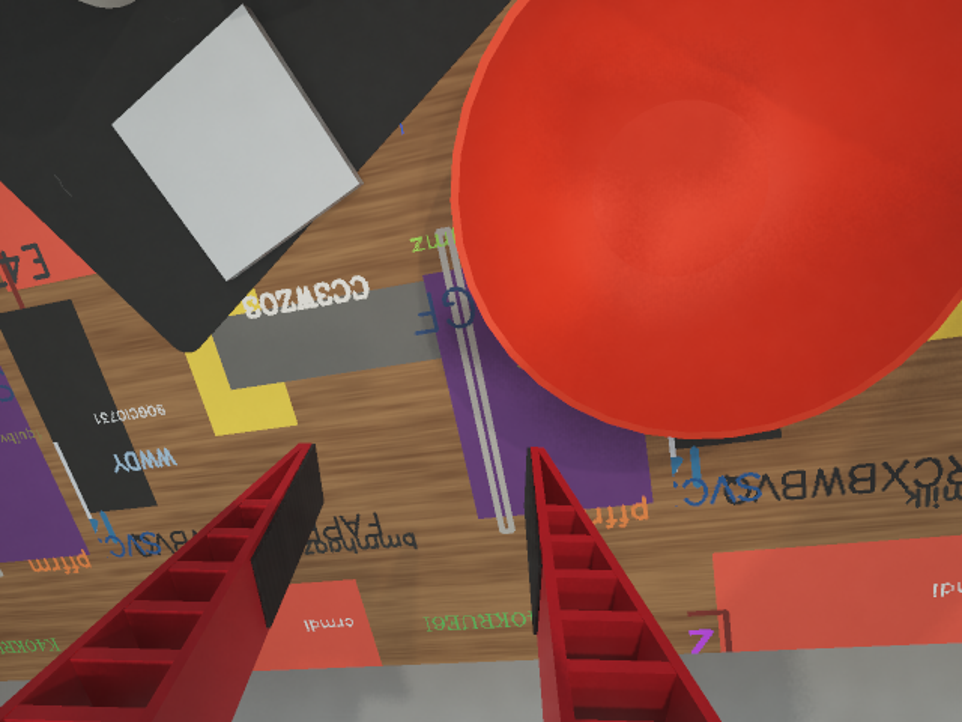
If I want the fingers aimed exactly at the tile at (238, 146), how do I shift them without going forward?
a) left: 10.8 centimetres, then down: 5.9 centimetres b) left: 10.8 centimetres, then up: 5.9 centimetres c) right: 10.8 centimetres, then down: 5.9 centimetres d) right: 10.8 centimetres, then up: 5.9 centimetres
Answer: b) left: 10.8 centimetres, then up: 5.9 centimetres
If I want the fingers aimed exactly at the bowl at (713, 202), how do I shift them without going forward?
a) right: 11.5 centimetres, then down: 3.8 centimetres b) left: 11.5 centimetres, then down: 3.8 centimetres c) left: 11.5 centimetres, then up: 3.8 centimetres d) right: 11.5 centimetres, then up: 3.8 centimetres
Answer: d) right: 11.5 centimetres, then up: 3.8 centimetres
If I want the fingers aimed exactly at the point at (534, 187), how do I shift them without going forward?
a) right: 3.4 centimetres, then down: 4.5 centimetres b) left: 3.4 centimetres, then down: 4.5 centimetres c) left: 3.4 centimetres, then up: 4.5 centimetres d) right: 3.4 centimetres, then up: 4.5 centimetres
Answer: d) right: 3.4 centimetres, then up: 4.5 centimetres
